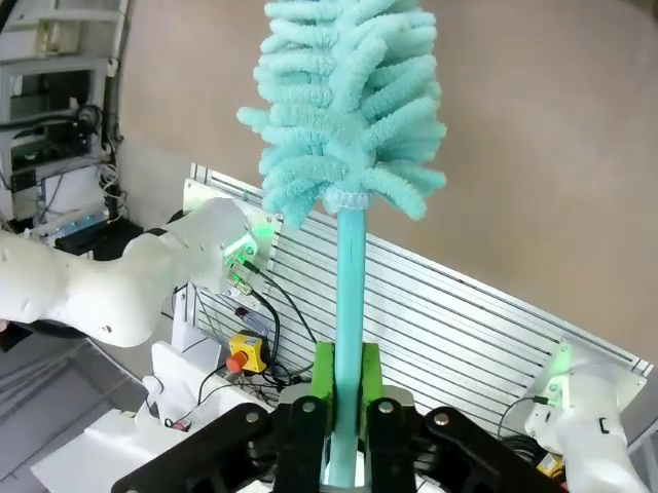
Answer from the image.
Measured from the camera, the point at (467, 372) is 67 centimeters away.
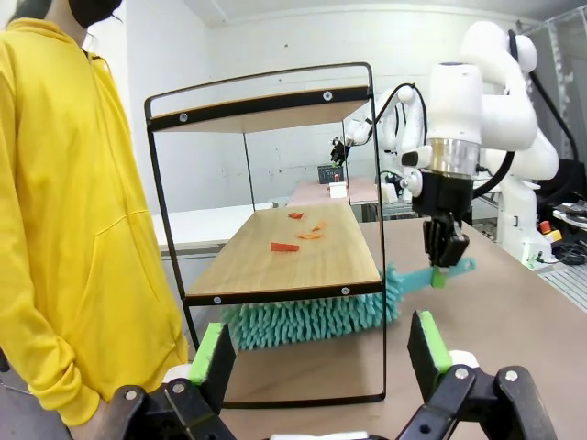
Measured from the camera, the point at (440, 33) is 316 centimeters away.
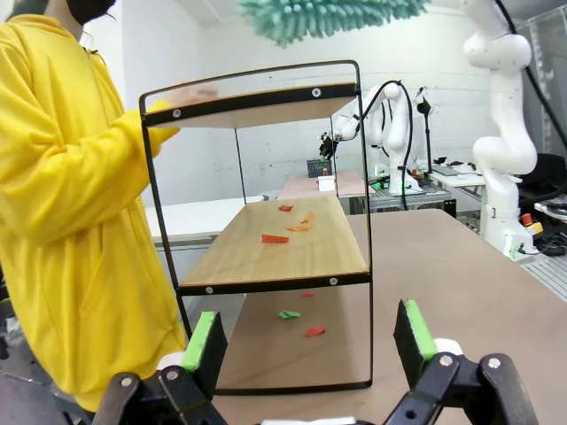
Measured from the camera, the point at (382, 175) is 237 centimeters away.
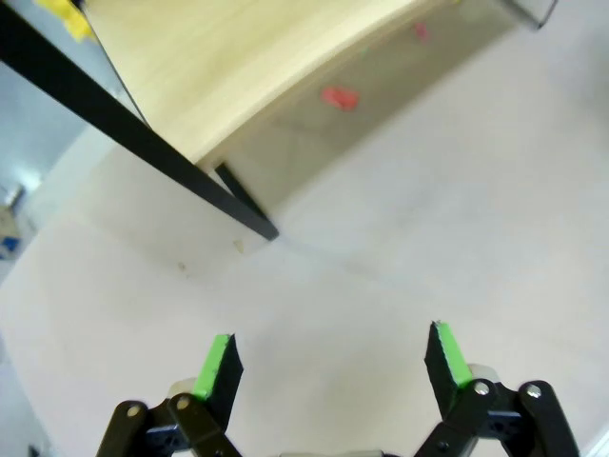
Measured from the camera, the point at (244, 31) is 15 centimeters away.
